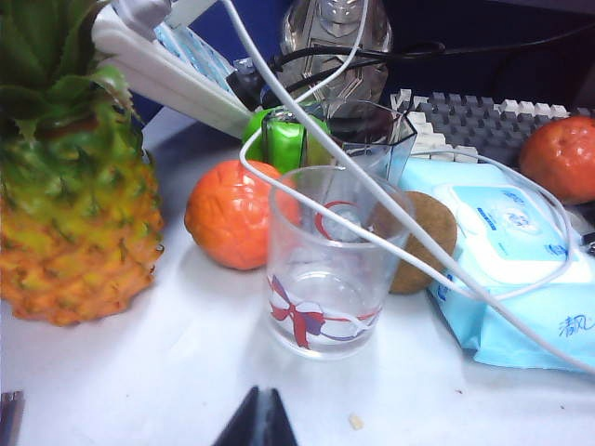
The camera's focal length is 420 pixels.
**What's the approach distance from the fingertips to the pineapple at pixel (70, 186)?
[A] 12 cm
[B] 3 cm
[C] 6 cm**
A

**left or right of the jaws: the pineapple at pixel (70, 186)
[A] left
[B] right**
A

